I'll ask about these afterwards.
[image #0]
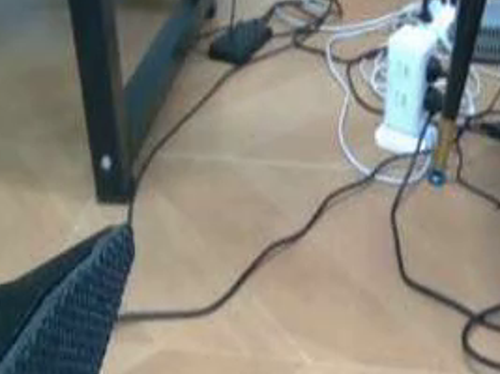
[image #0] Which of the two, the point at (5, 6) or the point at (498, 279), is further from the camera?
The more distant is the point at (5, 6).

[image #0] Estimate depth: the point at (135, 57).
Depth: 1482 millimetres.

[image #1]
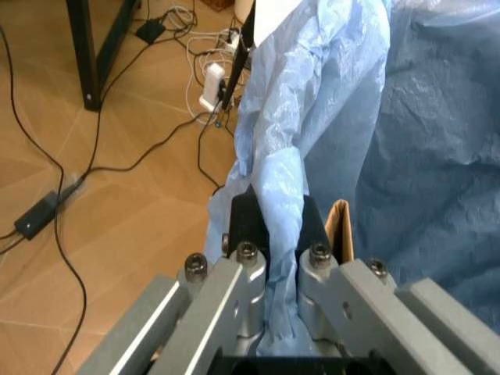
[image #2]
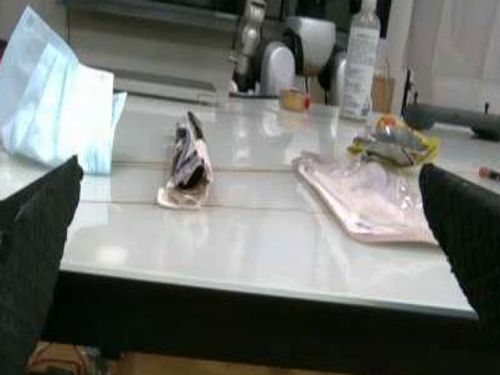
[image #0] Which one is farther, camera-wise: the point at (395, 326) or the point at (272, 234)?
The farther one is the point at (272, 234).

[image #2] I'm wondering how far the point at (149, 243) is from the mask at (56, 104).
Best guess: 158 millimetres.

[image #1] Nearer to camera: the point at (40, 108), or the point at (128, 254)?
That's the point at (128, 254).

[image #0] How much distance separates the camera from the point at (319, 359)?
The depth is 763 millimetres.

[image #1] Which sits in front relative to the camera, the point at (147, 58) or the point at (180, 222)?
The point at (180, 222), it seems.

